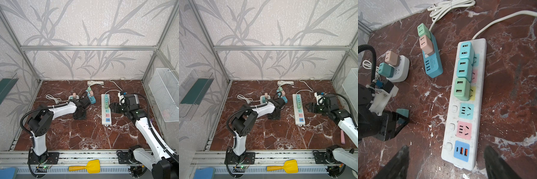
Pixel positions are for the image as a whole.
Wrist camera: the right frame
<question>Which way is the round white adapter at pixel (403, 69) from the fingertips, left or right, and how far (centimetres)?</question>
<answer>Left: 15.6 centimetres</answer>
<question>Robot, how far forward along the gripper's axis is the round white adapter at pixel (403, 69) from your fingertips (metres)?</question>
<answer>0.336 metres</answer>
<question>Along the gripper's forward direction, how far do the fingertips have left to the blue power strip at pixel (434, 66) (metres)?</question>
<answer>0.271 metres</answer>
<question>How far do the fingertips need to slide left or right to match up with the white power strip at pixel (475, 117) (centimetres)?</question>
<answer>Right: 7.3 centimetres</answer>
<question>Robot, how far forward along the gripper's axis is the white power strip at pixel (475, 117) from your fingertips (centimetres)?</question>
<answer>12.6 centimetres</answer>
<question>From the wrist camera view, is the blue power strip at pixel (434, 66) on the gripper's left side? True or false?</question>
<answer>True</answer>
